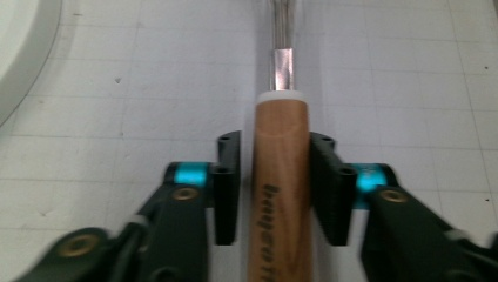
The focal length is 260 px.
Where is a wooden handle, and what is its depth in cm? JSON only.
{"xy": [281, 146], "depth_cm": 8.2}
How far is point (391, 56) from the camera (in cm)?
13.1
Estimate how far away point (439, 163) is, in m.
0.117
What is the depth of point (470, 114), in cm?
12.4
